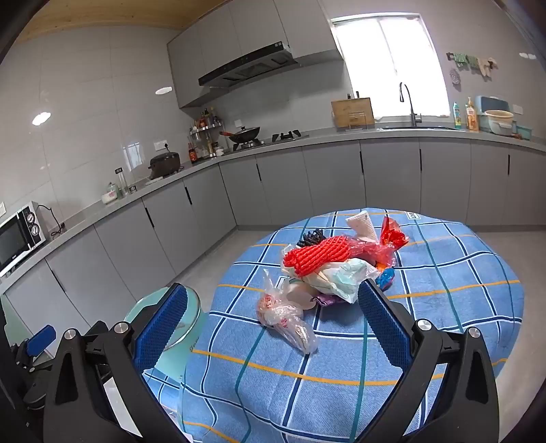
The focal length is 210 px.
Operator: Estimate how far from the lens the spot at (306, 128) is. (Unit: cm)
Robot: 190 cm
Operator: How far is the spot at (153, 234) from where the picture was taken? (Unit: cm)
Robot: 131 cm
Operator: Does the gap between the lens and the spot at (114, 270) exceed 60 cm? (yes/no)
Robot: yes
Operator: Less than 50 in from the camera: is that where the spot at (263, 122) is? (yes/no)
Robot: no
